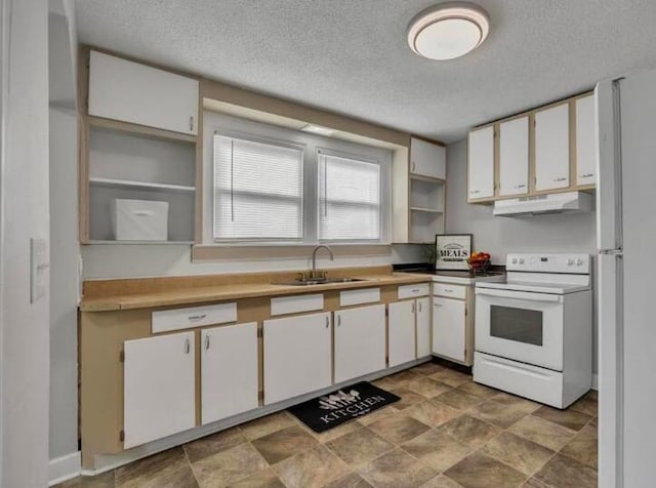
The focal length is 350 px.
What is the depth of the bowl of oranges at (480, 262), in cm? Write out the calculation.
Endpoints: (468, 262), (490, 262)
True span: about 23.9 cm
Span in the image = 490 - 468 = 22 px
Distance from the camera = focal length * true span / span in the image = 350 * 23.9 / 22 = 380.2 cm
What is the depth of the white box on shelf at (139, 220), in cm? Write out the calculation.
Endpoints: (111, 220), (168, 220)
True span: about 37.4 cm
Span in the image = 168 - 111 = 57 px
Distance from the camera = focal length * true span / span in the image = 350 * 37.4 / 57 = 229.6 cm
